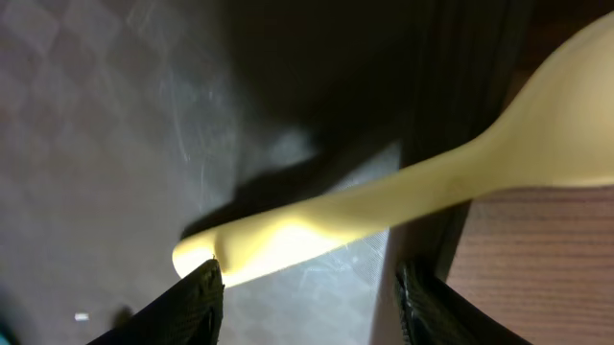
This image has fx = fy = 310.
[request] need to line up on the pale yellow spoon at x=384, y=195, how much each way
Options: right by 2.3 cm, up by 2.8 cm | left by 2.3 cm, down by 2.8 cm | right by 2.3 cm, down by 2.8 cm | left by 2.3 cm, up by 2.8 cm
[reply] right by 2.3 cm, up by 2.8 cm
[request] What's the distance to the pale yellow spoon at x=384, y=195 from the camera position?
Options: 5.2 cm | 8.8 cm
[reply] 8.8 cm
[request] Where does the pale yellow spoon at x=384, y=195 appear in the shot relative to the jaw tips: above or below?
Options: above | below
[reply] above
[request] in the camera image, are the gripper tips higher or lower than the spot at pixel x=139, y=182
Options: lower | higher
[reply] lower
